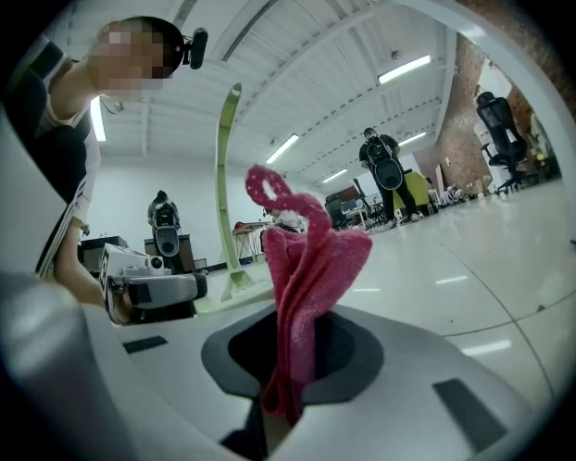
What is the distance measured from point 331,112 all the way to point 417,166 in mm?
4695

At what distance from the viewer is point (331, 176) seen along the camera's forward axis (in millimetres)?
5771

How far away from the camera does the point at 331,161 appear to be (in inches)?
200.95

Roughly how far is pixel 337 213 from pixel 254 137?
9.263 ft

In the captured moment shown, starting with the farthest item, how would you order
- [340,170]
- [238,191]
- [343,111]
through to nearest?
[340,170], [238,191], [343,111]

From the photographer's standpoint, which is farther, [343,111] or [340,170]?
[340,170]

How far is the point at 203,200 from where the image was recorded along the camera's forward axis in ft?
9.821

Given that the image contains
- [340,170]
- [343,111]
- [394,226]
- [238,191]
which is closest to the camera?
[394,226]

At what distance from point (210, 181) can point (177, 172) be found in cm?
84.5

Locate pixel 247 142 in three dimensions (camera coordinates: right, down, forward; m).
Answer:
(-1.060, -2.291, 3.196)

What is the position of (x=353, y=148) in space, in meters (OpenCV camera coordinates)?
(2.383, -3.028, 4.382)

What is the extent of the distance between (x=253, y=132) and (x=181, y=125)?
1.637m

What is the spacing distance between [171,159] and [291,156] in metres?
3.465

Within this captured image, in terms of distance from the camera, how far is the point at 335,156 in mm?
4797

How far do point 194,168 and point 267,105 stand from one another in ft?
7.411

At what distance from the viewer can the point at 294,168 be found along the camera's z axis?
16.670ft

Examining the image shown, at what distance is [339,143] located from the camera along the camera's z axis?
3.974 meters

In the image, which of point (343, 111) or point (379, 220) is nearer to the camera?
point (343, 111)

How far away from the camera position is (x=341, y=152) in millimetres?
4533

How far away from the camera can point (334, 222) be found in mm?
3227

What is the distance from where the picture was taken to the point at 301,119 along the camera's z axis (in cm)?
284.2

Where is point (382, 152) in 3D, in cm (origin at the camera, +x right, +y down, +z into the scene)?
(130.4, -108.7, 153.7)
